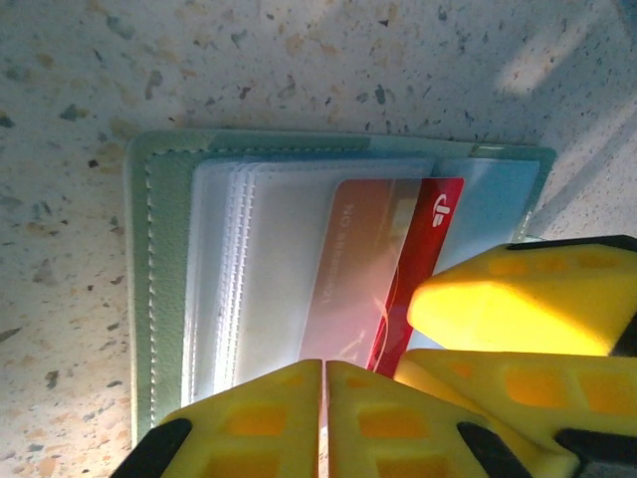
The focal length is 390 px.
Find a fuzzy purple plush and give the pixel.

not visible

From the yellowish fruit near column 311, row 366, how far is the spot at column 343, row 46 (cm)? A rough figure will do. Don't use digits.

can't see any yellowish fruit

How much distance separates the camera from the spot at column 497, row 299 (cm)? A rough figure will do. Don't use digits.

eleven centimetres

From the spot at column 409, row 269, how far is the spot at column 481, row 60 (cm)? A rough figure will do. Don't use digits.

seven centimetres

